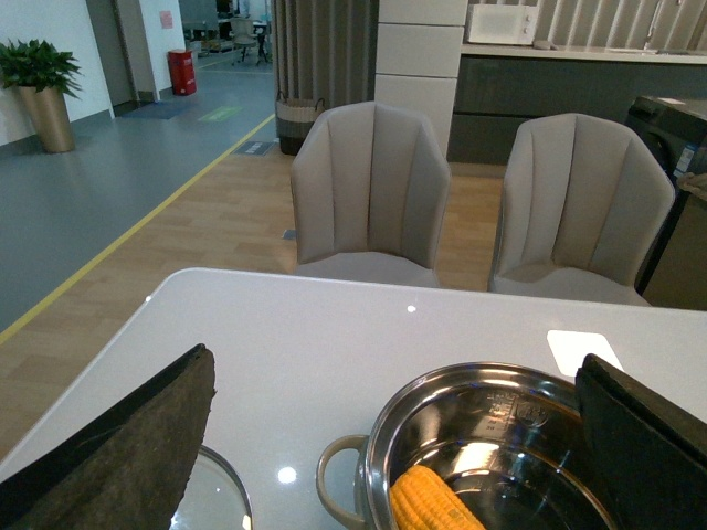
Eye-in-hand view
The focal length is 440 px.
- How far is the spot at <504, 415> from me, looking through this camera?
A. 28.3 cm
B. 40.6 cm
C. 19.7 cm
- B. 40.6 cm
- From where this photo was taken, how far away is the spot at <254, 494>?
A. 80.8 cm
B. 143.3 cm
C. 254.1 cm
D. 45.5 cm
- D. 45.5 cm
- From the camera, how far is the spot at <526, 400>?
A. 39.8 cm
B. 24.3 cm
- A. 39.8 cm
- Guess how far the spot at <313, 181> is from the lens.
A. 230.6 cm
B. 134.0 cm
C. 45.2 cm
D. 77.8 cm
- B. 134.0 cm
